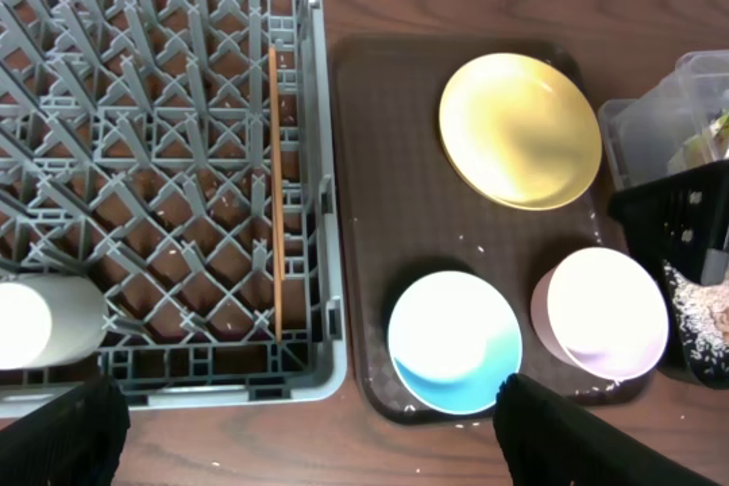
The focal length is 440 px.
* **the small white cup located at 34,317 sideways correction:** 0.181 m left
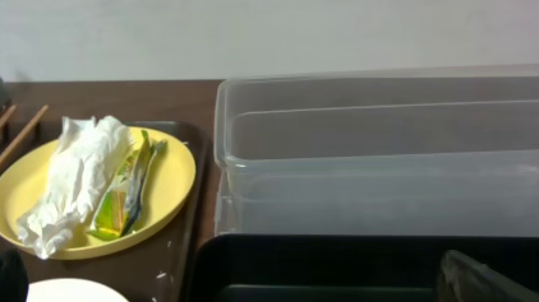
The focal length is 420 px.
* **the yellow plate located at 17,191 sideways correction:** 0.198 m left
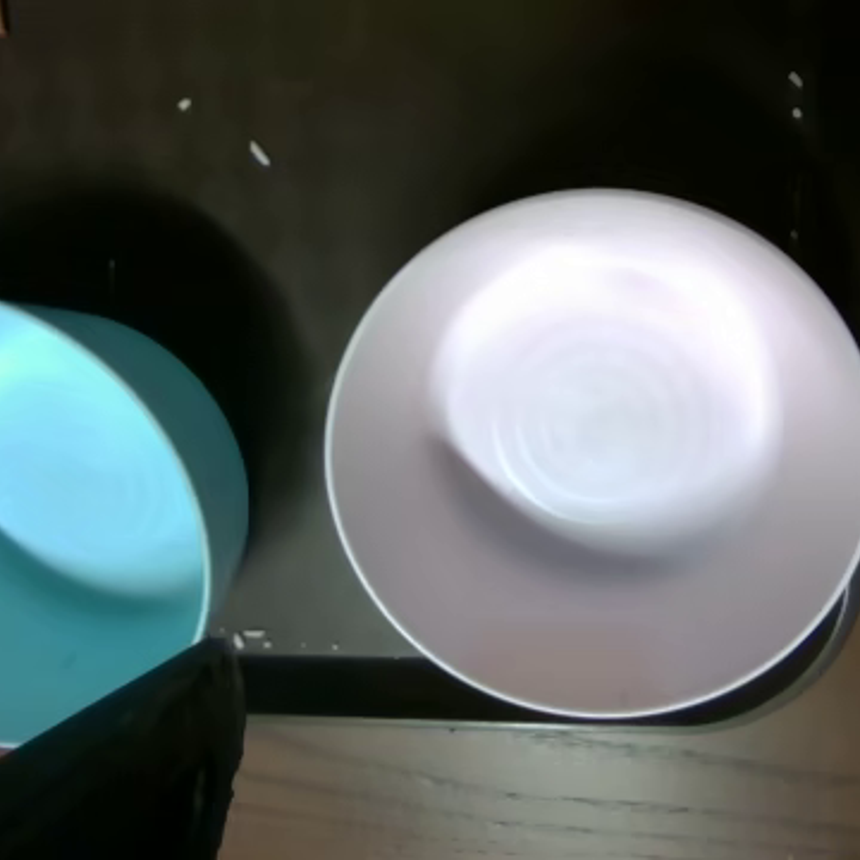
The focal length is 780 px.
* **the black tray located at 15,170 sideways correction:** 0.145 m left
